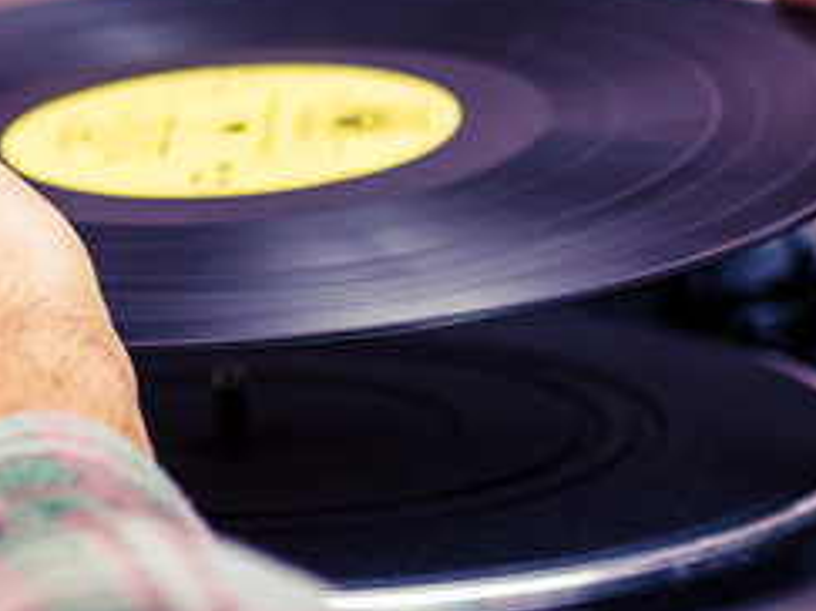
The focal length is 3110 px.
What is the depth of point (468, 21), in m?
0.752
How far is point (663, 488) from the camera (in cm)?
64.3
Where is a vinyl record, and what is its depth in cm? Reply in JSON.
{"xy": [391, 142], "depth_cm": 69.2}
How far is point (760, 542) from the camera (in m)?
0.609
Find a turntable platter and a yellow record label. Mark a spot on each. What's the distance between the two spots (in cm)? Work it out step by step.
Turntable platter: at (431, 464), depth: about 66.4 cm
Yellow record label: at (233, 129), depth: about 71.4 cm
Difference across the image: about 8.5 cm
Depth difference = 71.4 - 66.4 = 5.0 cm
Straight-line distance = sqrt(difference across the image^2 + depth difference^2) = sqrt(8.5^2 + 5.0^2) = 9.9 cm
